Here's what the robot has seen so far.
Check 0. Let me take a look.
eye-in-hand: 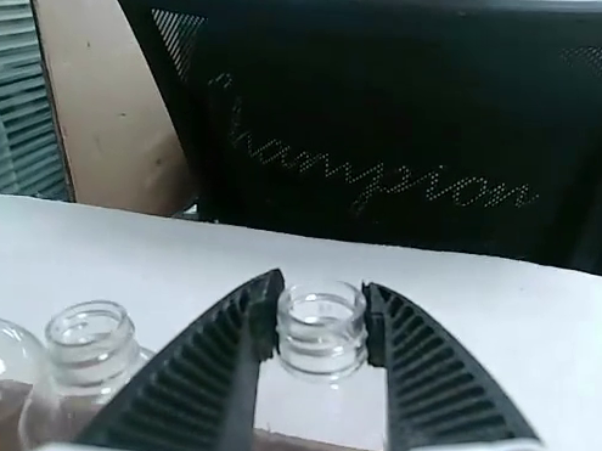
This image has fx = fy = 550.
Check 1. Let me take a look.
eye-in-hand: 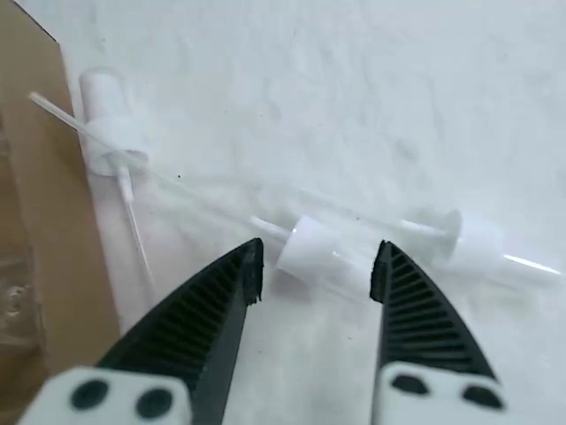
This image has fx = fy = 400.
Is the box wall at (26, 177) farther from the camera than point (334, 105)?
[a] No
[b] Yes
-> [a] No
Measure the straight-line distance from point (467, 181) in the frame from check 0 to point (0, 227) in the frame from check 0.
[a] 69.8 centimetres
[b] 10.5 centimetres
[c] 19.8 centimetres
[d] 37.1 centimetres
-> [d] 37.1 centimetres
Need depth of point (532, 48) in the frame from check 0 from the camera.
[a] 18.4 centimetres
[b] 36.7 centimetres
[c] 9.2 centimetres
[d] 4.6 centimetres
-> [b] 36.7 centimetres
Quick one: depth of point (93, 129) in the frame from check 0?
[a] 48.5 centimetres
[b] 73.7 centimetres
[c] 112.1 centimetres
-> [c] 112.1 centimetres
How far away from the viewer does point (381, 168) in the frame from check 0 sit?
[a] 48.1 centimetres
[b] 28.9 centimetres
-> [a] 48.1 centimetres
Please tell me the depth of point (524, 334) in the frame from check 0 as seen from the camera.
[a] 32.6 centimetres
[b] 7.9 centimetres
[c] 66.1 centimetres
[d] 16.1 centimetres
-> [a] 32.6 centimetres
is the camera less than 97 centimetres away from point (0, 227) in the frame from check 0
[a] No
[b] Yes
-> [b] Yes
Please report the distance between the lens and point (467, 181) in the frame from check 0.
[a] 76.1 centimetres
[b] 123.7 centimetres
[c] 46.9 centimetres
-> [c] 46.9 centimetres
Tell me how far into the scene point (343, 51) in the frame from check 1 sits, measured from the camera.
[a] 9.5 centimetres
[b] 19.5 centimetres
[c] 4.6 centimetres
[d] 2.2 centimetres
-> [b] 19.5 centimetres
